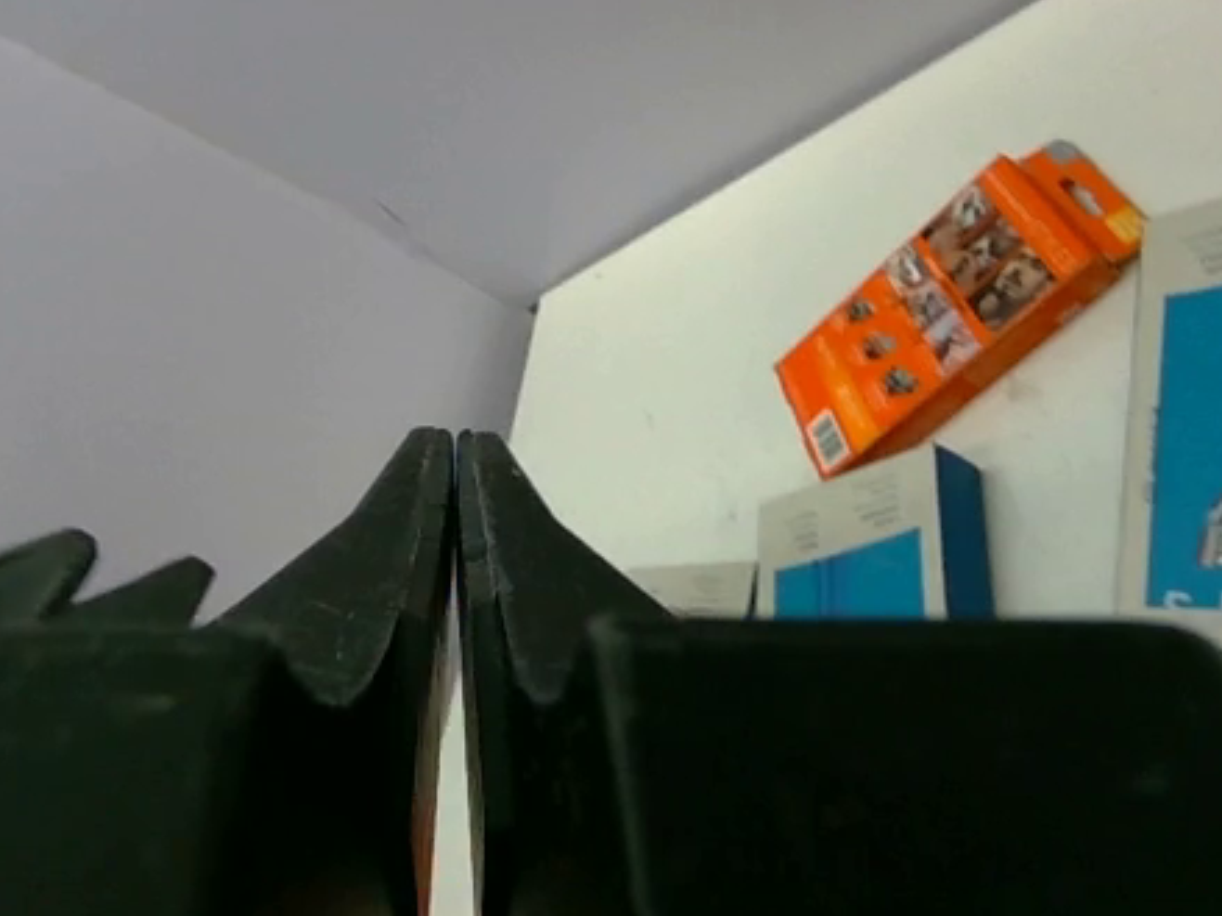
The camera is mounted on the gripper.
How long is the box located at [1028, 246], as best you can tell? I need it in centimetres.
19.8

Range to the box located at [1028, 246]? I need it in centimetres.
53.0

